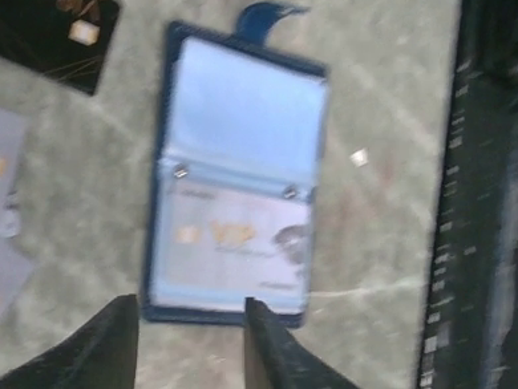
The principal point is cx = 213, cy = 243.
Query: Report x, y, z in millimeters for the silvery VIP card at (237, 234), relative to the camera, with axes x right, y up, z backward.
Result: (13, 5, -313)
